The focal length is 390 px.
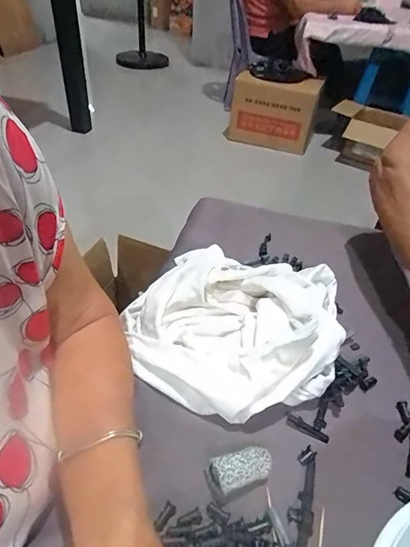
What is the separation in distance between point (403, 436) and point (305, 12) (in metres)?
2.016

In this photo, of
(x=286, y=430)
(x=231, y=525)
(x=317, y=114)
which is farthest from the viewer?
(x=317, y=114)

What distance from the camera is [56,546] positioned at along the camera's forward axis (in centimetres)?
24.1

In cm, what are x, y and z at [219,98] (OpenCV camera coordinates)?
(10.5, -122.6, 271.5)

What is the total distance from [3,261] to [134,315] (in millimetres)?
174

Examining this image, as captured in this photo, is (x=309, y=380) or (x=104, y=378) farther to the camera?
(x=309, y=380)

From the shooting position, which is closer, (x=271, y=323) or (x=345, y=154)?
(x=271, y=323)

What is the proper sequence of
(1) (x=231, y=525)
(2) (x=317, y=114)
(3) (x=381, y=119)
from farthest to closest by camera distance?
(2) (x=317, y=114), (3) (x=381, y=119), (1) (x=231, y=525)

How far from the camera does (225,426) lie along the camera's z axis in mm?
317

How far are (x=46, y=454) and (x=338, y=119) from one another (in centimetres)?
198.5

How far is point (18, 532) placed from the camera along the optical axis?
0.752 feet

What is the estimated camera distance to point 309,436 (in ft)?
1.025

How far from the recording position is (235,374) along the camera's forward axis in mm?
320

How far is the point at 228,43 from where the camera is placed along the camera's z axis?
2.252 m

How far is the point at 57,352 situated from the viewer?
30.3 centimetres

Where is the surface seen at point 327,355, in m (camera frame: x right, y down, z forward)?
(0.106, 0.071, 0.335)

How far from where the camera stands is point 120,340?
33.7 cm

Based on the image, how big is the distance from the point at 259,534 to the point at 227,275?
212 mm

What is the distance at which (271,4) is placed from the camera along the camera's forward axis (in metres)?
1.819

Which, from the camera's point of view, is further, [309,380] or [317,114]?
[317,114]

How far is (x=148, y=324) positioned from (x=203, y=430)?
10.7 centimetres

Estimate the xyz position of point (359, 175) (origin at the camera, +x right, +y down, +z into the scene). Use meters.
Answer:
(0.710, -0.452, 1.783)

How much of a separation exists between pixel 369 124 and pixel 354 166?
19.1cm
